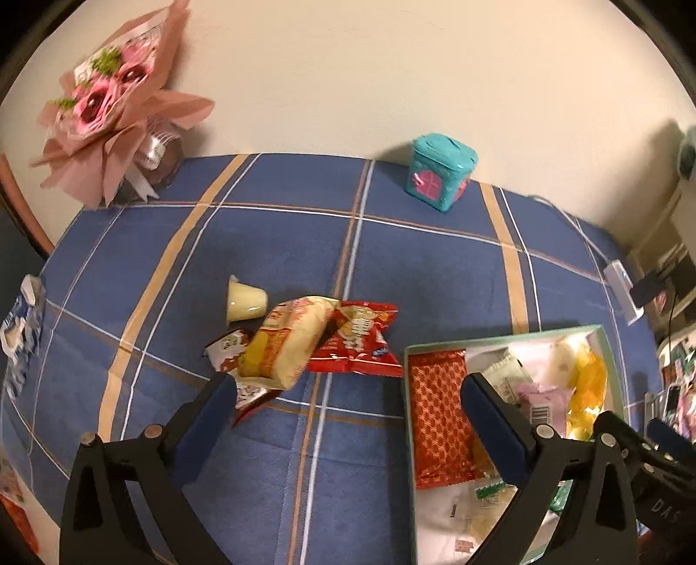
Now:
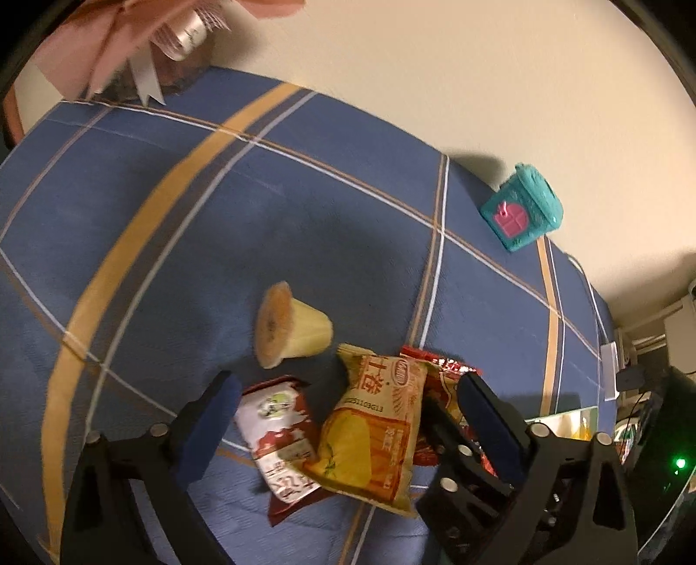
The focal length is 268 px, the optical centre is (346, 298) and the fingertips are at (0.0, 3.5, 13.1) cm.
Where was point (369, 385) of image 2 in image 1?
[273, 316]
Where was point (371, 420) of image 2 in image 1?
[270, 333]
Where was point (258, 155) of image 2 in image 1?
[222, 213]
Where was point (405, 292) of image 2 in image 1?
[325, 266]
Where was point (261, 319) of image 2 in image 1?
[226, 302]
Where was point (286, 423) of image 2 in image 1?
[236, 353]
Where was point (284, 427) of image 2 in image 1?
[234, 355]
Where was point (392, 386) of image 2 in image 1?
[287, 312]
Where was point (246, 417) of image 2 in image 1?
[213, 350]
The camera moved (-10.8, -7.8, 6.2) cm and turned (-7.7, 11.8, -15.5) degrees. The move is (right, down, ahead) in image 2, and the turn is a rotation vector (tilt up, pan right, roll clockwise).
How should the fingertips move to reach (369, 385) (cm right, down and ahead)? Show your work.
Same point in image 1: (273, 316)
Lens distortion: small
Corrected for the turn = (273, 316) rotated by (7.7, -11.8, 15.5) degrees = (212, 250)
Disparity in x = 212 - 369 = -157 px
Pixels from centre = 212 - 346 = -134 px
Depth = (focal length · move right - pixels from centre · move ahead) / disparity = (268 · (-10.8) - (-134) · 6.2) / (-157) = (-2894.4 - (-830.8)) / (-157) = -2063.6 / (-157) = 13.1 cm
Right of the camera ≈ 1.1 cm
Down from the camera ≈ 4.5 cm
Offset = (right, down, depth) - fingertips = (1.1, 4.5, 13.1) - (0.0, 3.5, 13.1) = (1.1, 1.0, 0.0) cm
Between the fingers? yes
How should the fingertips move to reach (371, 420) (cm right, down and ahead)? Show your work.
Same point in image 1: (270, 333)
Lens distortion: small
Corrected for the turn = (270, 333) rotated by (7.7, -11.8, 15.5) degrees = (204, 267)
Disparity in x = 204 - 371 = -167 px
Pixels from centre = 204 - 346 = -142 px
Depth = (focal length · move right - pixels from centre · move ahead) / disparity = (268 · (-10.8) - (-142) · 6.2) / (-167) = (-2894.4 - (-880.4)) / (-167) = -2014 / (-167) = 12.1 cm
Right of the camera ≈ 1.2 cm
Down from the camera ≈ 5.9 cm
Offset = (right, down, depth) - fingertips = (1.2, 5.9, 12.1) - (0.0, 3.5, 13.1) = (1.2, 2.4, -1.0) cm
Between the fingers? no
